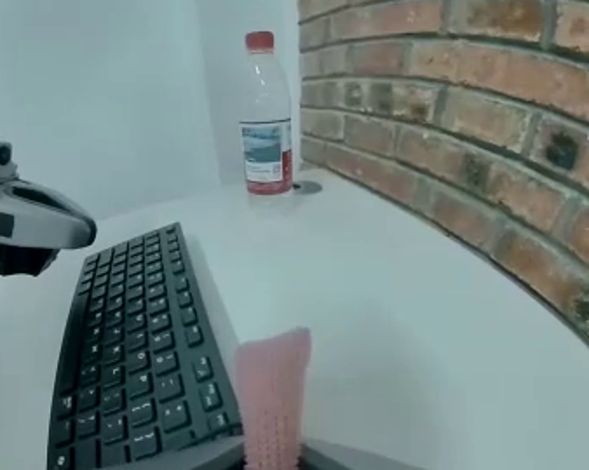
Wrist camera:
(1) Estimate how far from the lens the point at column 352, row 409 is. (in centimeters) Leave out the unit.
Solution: 14.0
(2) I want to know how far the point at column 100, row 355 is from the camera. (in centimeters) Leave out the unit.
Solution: 14.4
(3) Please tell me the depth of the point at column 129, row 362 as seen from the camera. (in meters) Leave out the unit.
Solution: 0.139
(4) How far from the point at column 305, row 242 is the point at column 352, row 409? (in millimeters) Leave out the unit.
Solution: 204
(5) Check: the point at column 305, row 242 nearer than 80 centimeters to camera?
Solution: yes
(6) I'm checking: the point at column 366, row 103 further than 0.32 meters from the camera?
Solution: yes
